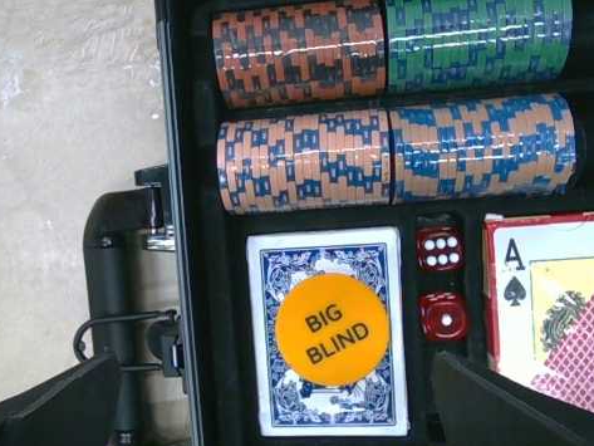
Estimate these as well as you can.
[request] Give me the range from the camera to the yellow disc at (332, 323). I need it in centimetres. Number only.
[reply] 23.4
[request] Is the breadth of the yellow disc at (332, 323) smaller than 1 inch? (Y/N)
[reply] N
